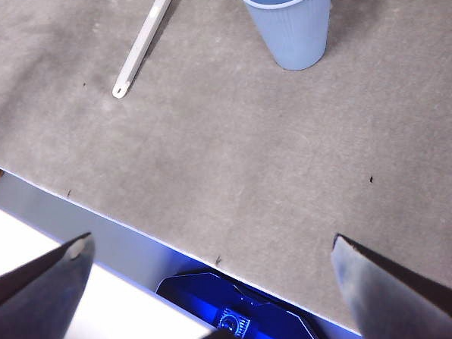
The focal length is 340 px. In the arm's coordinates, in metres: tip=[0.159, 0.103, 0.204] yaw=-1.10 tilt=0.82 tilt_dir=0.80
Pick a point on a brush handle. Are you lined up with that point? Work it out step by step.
Brush handle: pixel (139, 51)
Going straight down, the gripper lands at: (285, 286)
Offset right in the image ≈ -0.160 m
Offset up in the image ≈ 0.287 m
Image right, in the arm's axes = (cos(yaw), sin(yaw)) = (cos(-1.10), sin(-1.10)) = (0.454, -0.891)
Image up, in the arm's axes = (-sin(yaw), cos(yaw)) = (0.891, 0.454)
Move = offset right × image right + offset up × image up = -0.160 × (0.454, -0.891) + 0.287 × (0.891, 0.454) = (0.183, 0.273) m
Goal = tip + move = (0.159, 0.103) + (0.183, 0.273) = (0.342, 0.376) m
Distance to move = √(0.183² + 0.273²) = 0.329 m
Lined up (within 0.02 m)? 0.329 ≥ 0.02, so no
